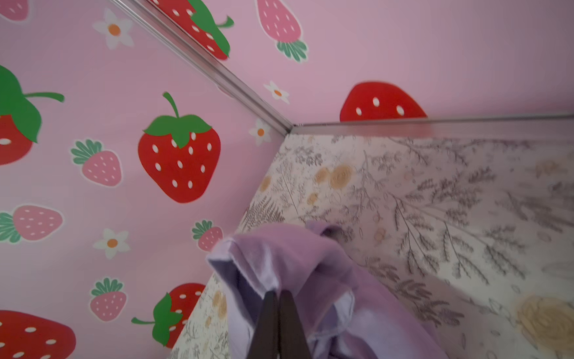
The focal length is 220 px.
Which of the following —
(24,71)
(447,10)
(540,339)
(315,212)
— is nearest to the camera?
(540,339)

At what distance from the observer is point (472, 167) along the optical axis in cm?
19.8

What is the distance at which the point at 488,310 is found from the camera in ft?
0.496

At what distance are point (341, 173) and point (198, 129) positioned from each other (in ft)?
1.092

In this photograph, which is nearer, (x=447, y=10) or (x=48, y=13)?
(x=447, y=10)

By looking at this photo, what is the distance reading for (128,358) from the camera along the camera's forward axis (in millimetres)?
498

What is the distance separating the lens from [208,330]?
39.8cm

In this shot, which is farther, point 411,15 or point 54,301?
point 54,301

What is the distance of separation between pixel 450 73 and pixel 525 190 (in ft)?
0.352

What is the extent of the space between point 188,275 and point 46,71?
1.504ft

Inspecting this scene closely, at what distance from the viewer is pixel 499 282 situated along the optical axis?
154 mm

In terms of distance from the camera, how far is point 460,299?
0.164 m

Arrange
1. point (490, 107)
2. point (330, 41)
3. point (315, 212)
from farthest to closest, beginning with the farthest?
point (315, 212) → point (330, 41) → point (490, 107)

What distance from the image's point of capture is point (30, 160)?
369mm

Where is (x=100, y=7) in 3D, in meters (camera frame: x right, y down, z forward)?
(-0.333, -0.287, 0.380)

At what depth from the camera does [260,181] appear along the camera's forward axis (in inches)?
22.25

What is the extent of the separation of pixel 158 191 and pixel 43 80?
0.832ft

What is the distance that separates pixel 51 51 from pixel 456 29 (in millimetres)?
571

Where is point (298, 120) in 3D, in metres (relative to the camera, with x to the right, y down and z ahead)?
(0.025, -0.124, 0.499)

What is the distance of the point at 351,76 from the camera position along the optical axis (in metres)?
0.282

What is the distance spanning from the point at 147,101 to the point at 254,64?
0.752ft

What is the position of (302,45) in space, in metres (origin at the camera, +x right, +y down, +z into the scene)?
(0.020, -0.159, 0.281)

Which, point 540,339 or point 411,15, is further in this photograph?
point 411,15
